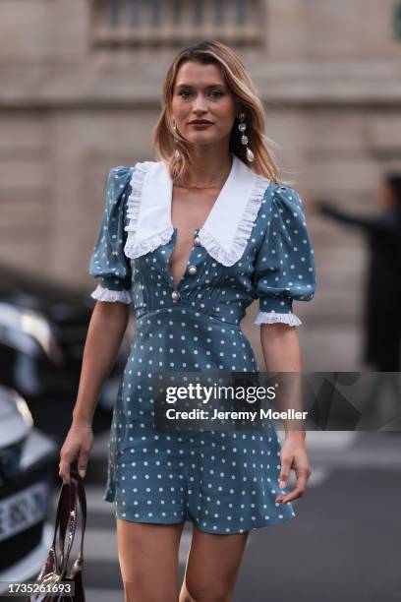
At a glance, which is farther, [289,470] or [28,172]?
[28,172]

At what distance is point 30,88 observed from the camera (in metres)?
24.6

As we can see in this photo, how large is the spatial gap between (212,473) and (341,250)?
18.7m

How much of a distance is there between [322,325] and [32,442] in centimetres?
1625

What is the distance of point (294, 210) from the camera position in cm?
562

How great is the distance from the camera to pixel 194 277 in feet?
17.9

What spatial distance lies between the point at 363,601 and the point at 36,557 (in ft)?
6.04

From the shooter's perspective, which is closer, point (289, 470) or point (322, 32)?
point (289, 470)

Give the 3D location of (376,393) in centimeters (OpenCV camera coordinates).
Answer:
(61, 32, 808)

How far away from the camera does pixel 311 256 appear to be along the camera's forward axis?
567 centimetres

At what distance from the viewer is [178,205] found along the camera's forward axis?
18.6 ft

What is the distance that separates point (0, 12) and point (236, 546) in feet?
64.9

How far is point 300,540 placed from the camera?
1067 centimetres

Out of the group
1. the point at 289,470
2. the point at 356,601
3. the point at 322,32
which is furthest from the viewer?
the point at 322,32

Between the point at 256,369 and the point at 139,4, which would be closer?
the point at 256,369

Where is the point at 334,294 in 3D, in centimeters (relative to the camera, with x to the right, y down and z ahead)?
(137, -7, 2406)

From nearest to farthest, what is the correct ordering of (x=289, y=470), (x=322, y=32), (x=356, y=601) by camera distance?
(x=289, y=470) < (x=356, y=601) < (x=322, y=32)

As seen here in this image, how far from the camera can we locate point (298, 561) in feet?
32.8

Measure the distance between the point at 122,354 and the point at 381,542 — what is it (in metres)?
3.20

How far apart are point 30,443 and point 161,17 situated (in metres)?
17.5

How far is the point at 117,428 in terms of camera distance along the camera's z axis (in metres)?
5.58

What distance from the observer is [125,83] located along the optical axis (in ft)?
80.3

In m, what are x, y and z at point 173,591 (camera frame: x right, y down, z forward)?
(-0.06, 0.66, 5.36)
